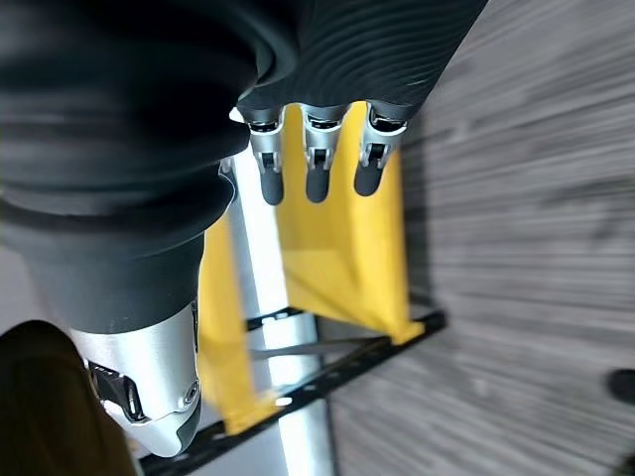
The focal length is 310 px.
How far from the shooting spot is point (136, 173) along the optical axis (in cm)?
5.0

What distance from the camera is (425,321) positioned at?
2.314 feet

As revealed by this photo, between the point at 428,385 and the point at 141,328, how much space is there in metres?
0.91

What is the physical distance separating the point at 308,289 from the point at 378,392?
1.420ft

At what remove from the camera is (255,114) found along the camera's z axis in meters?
0.14

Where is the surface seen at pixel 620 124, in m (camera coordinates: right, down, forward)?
(0.469, -0.191, 0.455)

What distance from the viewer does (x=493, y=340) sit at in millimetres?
670

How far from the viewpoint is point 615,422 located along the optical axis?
523 mm

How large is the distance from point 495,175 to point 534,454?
58.0cm

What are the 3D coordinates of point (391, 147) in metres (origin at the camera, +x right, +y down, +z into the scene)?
(0.043, -0.052, 0.153)

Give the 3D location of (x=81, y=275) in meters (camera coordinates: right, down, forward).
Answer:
(-0.043, 0.004, 0.061)

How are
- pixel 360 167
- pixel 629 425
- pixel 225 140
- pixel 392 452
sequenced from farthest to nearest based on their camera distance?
1. pixel 392 452
2. pixel 629 425
3. pixel 360 167
4. pixel 225 140

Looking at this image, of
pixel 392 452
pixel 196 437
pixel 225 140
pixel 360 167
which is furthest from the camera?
pixel 392 452

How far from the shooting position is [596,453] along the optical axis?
0.55m

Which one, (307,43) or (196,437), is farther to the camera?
(196,437)

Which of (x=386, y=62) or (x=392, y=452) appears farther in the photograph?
(x=392, y=452)

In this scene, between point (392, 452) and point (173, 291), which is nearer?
point (173, 291)

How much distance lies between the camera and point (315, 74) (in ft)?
0.28

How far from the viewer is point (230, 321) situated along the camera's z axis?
414 mm

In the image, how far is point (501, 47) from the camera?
558mm

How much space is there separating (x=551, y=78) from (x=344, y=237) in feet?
1.46

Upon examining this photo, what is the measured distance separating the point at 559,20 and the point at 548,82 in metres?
0.09

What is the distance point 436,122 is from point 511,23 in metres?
0.20
